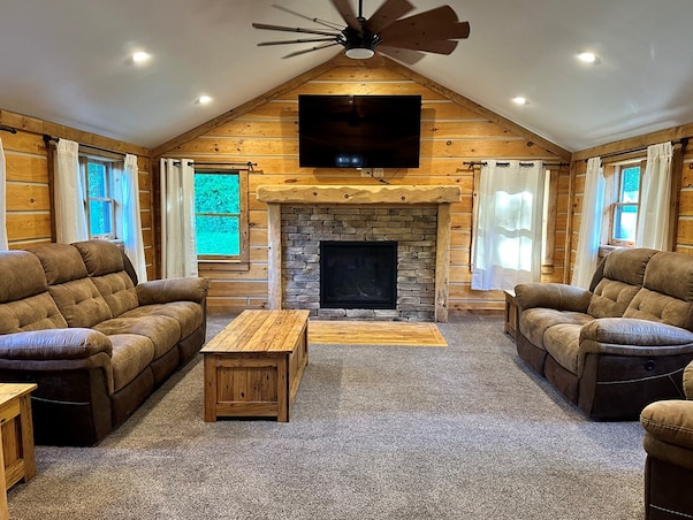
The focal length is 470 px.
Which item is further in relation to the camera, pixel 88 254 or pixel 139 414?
pixel 88 254

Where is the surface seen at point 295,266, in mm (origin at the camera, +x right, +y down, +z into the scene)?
(-637, 80, 5890)

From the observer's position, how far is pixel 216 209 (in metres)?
6.09

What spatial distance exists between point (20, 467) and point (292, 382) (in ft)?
5.31

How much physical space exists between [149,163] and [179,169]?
0.43 metres

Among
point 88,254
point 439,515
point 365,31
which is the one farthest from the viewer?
point 88,254

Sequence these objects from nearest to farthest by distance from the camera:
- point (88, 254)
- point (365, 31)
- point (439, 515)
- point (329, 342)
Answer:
point (439, 515)
point (365, 31)
point (88, 254)
point (329, 342)

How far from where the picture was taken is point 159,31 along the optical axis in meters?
3.40

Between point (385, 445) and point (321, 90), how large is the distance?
14.9 feet

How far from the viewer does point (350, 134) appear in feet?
18.7

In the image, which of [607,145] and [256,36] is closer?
[256,36]

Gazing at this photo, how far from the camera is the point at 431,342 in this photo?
192 inches

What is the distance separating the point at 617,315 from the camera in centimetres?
379

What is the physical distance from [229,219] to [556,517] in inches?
196

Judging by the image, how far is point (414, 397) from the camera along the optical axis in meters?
3.43

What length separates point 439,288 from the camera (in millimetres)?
5737

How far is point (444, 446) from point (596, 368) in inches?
44.5

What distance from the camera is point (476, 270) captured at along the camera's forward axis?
5980 millimetres

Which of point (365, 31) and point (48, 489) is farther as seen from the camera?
point (365, 31)

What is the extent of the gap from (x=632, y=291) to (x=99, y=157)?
199 inches

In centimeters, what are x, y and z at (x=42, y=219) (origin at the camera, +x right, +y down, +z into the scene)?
(-251, -34, 391)

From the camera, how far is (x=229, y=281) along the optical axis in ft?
20.2

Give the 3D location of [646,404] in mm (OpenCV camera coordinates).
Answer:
(1923, 927, 3037)
